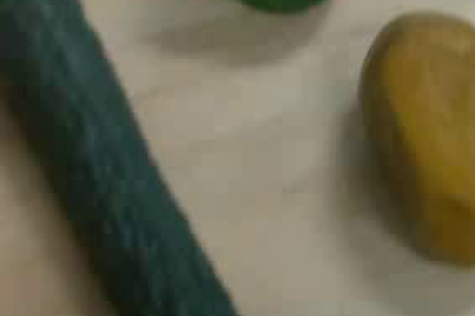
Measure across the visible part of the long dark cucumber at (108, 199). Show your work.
Physical size ~ 3.2 cm
Edges: (70, 219), (158, 175)
Size in the image = sqrt((158 - 70)**2 + (219 - 175)**2) = 98 px
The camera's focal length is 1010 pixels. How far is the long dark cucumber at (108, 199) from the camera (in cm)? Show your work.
Depth = focal length * physical size / size in the image = 1010 * 3.2 / 98 = 33.0 cm
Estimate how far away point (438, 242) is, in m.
0.338
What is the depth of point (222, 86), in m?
0.379
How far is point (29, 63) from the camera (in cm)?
33.8
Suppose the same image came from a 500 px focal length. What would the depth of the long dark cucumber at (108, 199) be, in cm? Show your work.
Depth = focal length * physical size / size in the image = 500 * 3.2 / 98 = 16.3 cm
